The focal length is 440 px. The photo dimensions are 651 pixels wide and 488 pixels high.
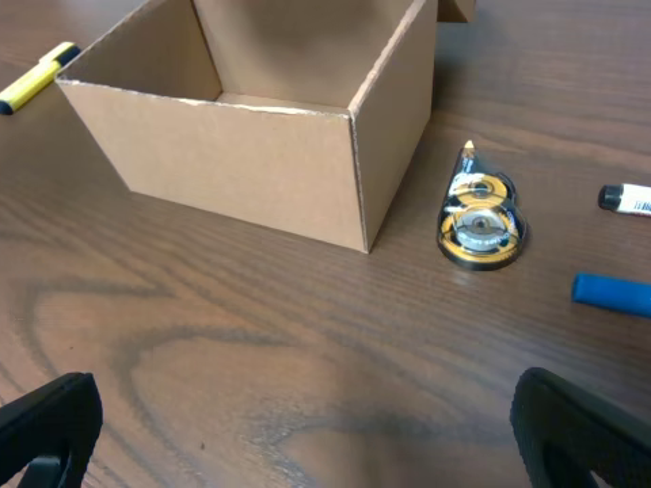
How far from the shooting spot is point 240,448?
204 millimetres

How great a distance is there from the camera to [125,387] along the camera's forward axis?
230 mm

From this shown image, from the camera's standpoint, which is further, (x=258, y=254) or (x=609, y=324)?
(x=258, y=254)

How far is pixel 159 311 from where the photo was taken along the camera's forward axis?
0.258 meters

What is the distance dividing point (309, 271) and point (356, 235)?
0.035 meters

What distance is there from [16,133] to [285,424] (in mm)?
393

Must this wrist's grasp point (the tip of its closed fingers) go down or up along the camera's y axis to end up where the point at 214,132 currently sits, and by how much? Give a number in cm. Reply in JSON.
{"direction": "up", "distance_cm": 9.2}

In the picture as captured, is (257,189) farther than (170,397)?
Yes

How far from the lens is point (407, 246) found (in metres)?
0.262

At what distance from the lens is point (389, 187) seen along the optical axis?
0.897ft

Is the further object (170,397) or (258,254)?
(258,254)

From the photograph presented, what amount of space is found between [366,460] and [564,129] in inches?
9.85

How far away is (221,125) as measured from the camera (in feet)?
0.712

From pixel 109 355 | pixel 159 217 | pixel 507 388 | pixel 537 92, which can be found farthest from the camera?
pixel 537 92

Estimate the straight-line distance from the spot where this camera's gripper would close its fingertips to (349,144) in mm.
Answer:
129

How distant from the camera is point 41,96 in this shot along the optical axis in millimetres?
445

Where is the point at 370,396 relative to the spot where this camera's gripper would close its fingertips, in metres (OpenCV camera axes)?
(0.027, 0.038, 0.116)

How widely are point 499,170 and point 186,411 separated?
9.29 inches

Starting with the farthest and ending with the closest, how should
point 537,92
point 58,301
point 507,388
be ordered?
point 537,92 → point 58,301 → point 507,388

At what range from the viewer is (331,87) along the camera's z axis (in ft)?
1.120

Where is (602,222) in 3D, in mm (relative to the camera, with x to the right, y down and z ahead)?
(155, -12, 254)

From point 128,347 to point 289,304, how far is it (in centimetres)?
9.6

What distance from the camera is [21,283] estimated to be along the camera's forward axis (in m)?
0.286

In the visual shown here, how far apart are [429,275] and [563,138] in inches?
5.63

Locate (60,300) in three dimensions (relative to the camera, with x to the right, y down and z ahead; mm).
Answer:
(-170, 36, 272)

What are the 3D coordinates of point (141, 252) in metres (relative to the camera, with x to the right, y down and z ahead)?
(-0.123, 0.006, 0.288)

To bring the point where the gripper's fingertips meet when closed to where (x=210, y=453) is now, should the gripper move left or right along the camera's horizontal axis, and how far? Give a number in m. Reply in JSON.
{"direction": "left", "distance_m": 0.049}
